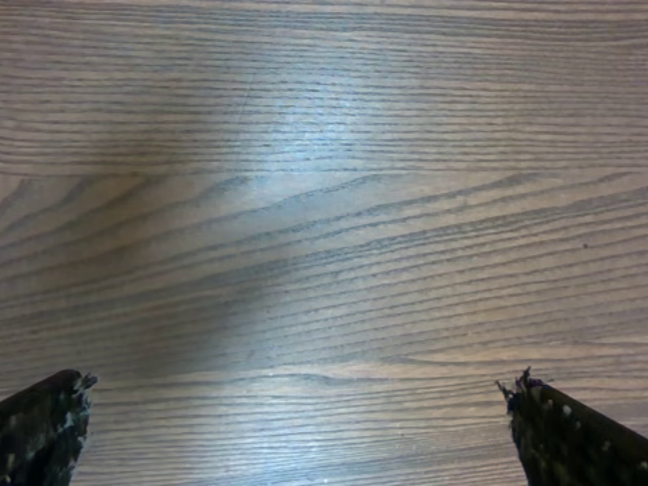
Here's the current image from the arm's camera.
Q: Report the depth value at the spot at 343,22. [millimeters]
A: 252 mm
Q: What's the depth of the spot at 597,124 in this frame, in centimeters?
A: 29.6 cm
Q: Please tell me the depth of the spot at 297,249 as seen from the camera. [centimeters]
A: 26.7 cm
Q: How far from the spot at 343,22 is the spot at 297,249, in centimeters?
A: 13.4 cm
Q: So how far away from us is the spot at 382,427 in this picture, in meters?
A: 0.298 m
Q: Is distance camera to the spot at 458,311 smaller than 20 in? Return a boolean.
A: True
